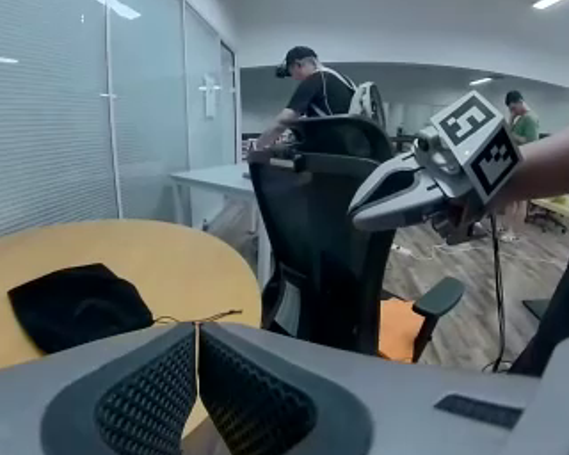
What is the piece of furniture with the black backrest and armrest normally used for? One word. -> Sitting
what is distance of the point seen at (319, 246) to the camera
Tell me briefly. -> Around 74.8 cm.
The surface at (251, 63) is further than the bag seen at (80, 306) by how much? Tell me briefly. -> The surface at (251, 63) is farther by 345.4 cm.
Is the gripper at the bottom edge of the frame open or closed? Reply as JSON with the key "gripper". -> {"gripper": "closed"}
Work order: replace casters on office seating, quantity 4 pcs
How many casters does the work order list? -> 4 pcs
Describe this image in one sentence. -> A wrist-camera view of an office with a round wooden table holding a black drawstring pouch, a second gripper with black-and-white markers, and people working in the background.
